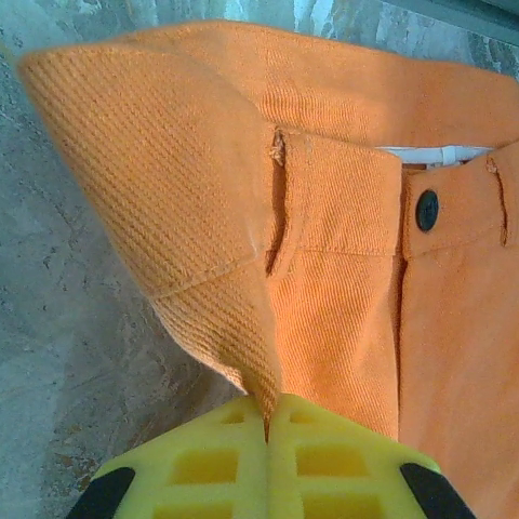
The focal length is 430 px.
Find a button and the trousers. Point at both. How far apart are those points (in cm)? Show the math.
Button: pixel (427, 210), depth ≈ 20.8 cm
Trousers: pixel (466, 324), depth ≈ 24.5 cm
Gap in the image plane ≈ 7.3 cm
Depth gap = 24.5 - 20.8 = 3.7 cm
Total distance = √(gap in the image plane² + depth gap²) = √(7.3² + 3.7²) = 8.2 cm
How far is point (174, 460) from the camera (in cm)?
6.8
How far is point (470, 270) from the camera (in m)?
0.239
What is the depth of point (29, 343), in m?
0.131
